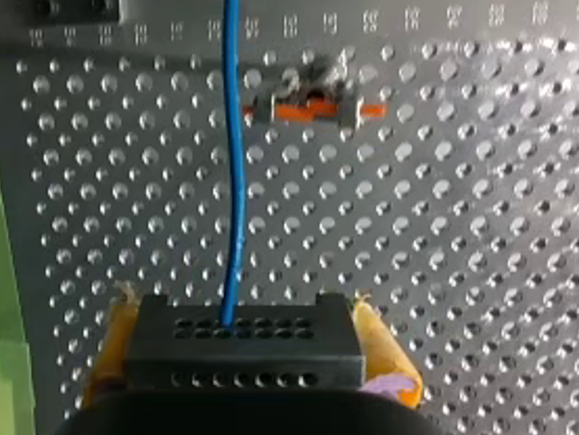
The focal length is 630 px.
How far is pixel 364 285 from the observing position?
0.363 m

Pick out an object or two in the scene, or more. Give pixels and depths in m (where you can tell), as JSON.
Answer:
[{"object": "blue cable", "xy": [235, 149]}, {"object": "perforated table", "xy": [496, 243], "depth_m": 0.353}, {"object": "black connector", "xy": [241, 358], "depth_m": 0.104}, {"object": "orange fitting", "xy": [310, 105], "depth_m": 0.181}]

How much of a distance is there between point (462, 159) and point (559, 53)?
6.6 cm

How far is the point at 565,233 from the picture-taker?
1.135 feet

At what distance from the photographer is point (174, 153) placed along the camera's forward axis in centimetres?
35.0

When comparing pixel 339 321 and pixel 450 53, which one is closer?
pixel 339 321

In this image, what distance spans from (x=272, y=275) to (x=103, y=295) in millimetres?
106

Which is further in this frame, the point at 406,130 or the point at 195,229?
the point at 195,229

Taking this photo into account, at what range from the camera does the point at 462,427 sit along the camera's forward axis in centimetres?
38.4

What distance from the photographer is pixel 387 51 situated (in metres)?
0.329

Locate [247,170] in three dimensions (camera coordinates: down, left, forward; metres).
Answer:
(-0.026, 0.023, 0.349)

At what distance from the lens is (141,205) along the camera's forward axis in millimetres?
363

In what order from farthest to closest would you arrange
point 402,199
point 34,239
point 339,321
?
point 34,239, point 402,199, point 339,321

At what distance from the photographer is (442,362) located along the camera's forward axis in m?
0.372

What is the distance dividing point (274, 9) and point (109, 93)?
0.100 m

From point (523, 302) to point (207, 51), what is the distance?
219 mm

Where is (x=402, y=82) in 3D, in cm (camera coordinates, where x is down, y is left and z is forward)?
(-6.9, -5.7, 33.1)

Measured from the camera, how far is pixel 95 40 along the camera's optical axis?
337 millimetres
